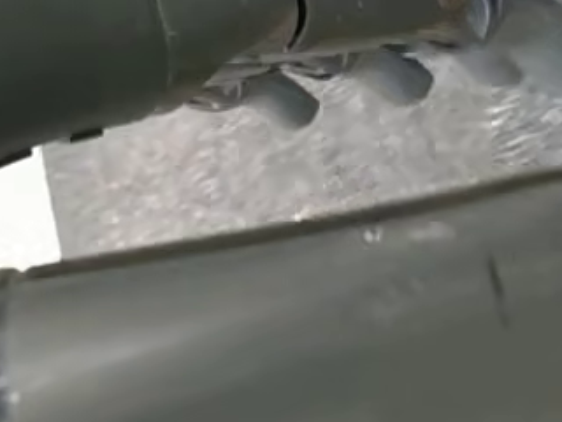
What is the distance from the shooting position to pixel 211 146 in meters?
1.076

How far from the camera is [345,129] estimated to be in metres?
0.870

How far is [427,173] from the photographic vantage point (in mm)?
781

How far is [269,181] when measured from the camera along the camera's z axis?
988mm

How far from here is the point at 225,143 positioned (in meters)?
1.048

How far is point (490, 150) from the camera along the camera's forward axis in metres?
0.713

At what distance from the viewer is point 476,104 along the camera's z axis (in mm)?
719

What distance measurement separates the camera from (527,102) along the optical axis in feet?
2.202

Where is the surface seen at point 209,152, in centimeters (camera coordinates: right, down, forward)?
(-9.3, -7.9, 107.8)

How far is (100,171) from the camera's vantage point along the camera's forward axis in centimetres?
131.3
